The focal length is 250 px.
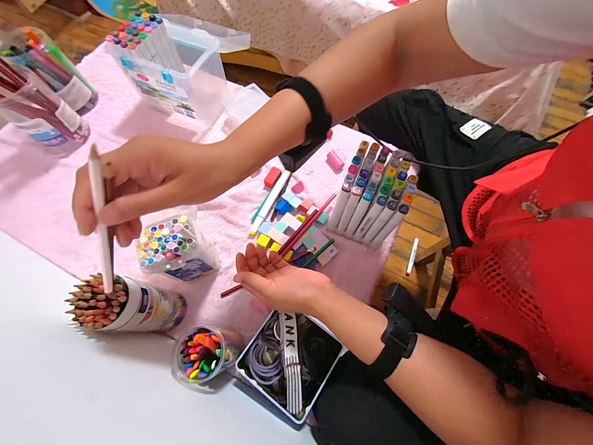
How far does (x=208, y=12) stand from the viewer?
1050mm

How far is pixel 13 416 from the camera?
472mm

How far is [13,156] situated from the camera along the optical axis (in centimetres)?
55.0

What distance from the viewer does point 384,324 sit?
304 mm

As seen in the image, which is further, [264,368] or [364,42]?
[264,368]

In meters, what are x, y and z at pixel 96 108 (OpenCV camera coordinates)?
(-0.478, -0.274, 0.603)

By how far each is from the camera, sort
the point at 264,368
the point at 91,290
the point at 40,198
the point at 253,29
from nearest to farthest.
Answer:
the point at 91,290
the point at 264,368
the point at 40,198
the point at 253,29

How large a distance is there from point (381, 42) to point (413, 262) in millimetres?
838

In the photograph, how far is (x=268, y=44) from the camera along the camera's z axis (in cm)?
105.3

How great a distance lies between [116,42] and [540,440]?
806mm

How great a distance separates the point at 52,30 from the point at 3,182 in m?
1.730

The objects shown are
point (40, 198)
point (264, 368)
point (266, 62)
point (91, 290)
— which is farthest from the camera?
point (266, 62)

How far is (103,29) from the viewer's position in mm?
1498

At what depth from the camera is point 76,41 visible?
130.4cm

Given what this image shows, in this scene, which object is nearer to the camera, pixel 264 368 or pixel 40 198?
pixel 264 368

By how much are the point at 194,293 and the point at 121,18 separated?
187.3 cm

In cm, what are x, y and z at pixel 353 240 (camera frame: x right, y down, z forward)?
(10.8, 3.4, 47.7)

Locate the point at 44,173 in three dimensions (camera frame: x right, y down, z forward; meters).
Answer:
(-0.540, -0.105, 0.540)

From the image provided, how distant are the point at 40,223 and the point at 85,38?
1.638 meters

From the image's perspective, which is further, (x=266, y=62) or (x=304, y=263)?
(x=266, y=62)

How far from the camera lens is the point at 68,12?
4.912 feet

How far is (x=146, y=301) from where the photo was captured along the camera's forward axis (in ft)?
1.068

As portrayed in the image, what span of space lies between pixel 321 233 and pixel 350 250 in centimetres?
6.3
